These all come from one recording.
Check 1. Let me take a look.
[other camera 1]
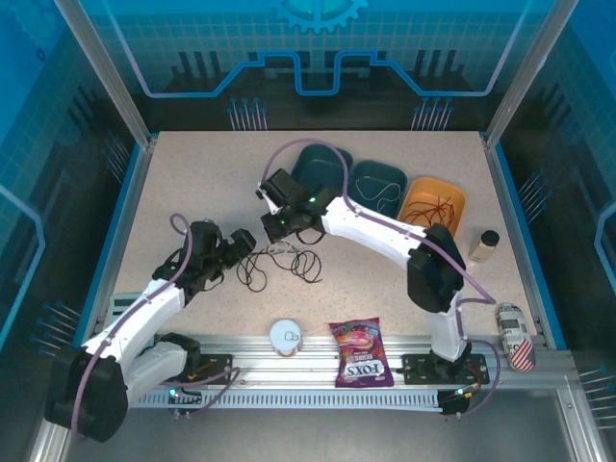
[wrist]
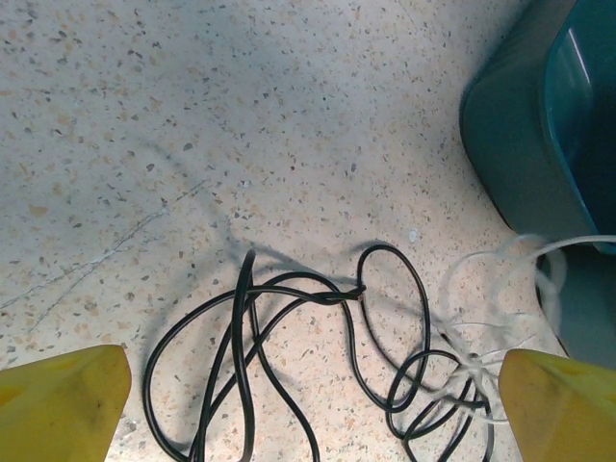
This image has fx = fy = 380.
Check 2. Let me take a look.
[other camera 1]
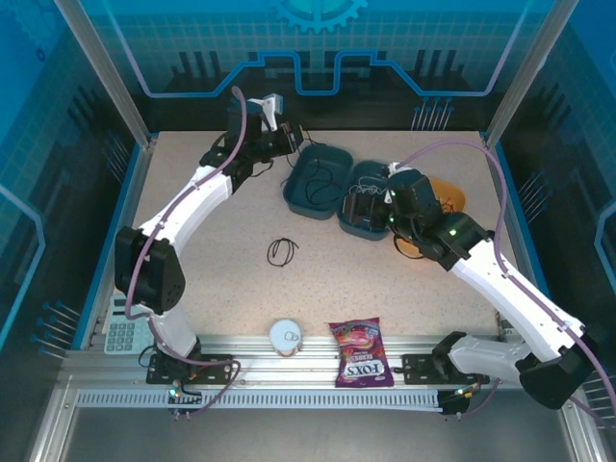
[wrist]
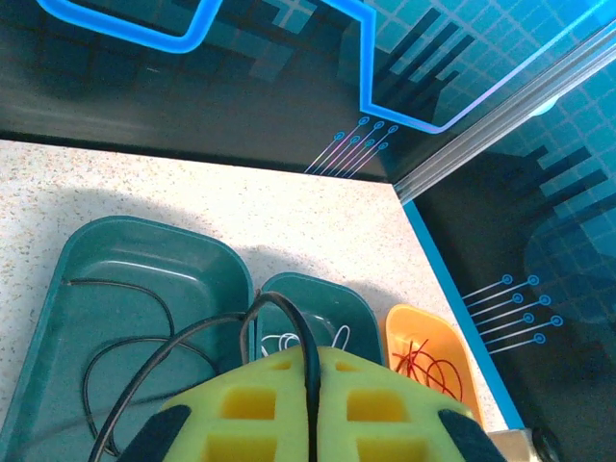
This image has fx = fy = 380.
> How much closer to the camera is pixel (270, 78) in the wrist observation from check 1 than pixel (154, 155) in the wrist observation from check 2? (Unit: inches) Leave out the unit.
10.8
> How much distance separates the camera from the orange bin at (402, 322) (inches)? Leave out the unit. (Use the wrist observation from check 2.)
20.4
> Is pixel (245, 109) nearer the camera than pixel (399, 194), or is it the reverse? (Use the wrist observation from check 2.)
pixel (245, 109)
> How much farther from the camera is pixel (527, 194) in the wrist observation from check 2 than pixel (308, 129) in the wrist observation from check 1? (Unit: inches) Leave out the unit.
17.6
